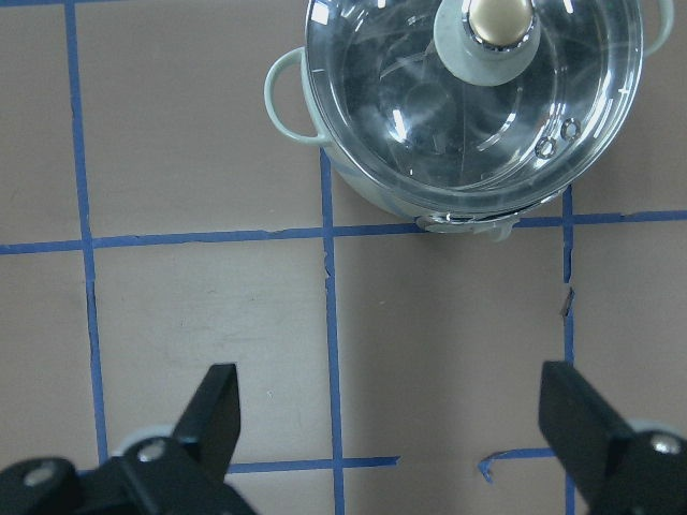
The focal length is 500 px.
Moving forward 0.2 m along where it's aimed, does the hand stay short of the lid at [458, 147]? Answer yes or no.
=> Yes
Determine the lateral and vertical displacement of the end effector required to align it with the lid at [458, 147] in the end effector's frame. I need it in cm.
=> You'd move 7.4 cm right and 7.3 cm up.
